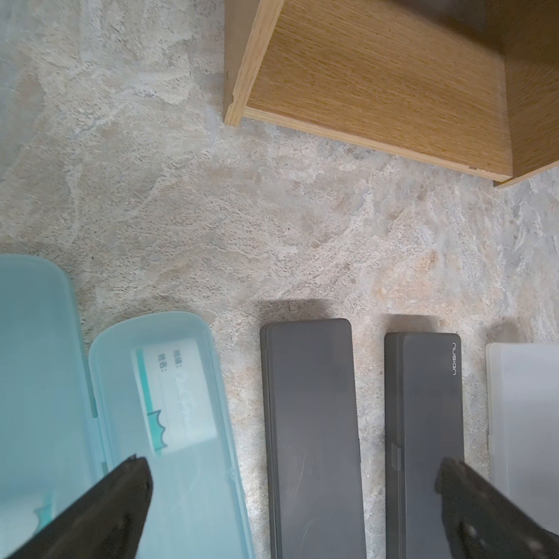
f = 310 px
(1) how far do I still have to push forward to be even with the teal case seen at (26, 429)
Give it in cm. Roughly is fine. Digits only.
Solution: 6
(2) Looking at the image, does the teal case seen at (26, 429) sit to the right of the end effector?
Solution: No.
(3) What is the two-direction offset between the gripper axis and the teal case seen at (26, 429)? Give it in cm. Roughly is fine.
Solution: 15 left, 5 down
